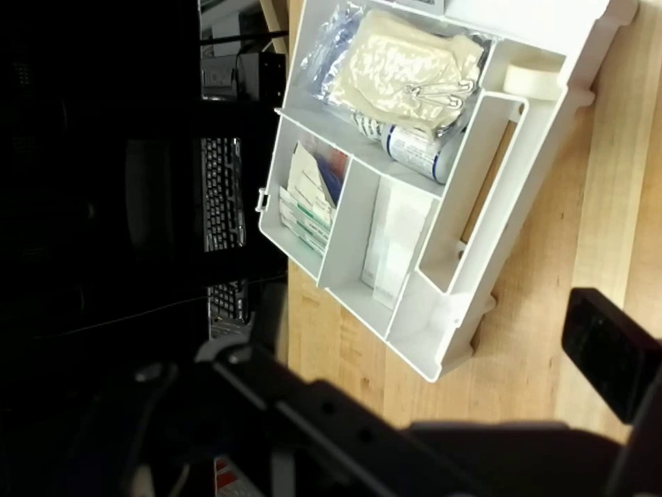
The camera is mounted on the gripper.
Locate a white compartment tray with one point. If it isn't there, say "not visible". <502, 201>
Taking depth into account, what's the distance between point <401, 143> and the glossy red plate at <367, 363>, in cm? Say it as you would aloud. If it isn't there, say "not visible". not visible
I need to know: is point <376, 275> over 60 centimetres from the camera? No
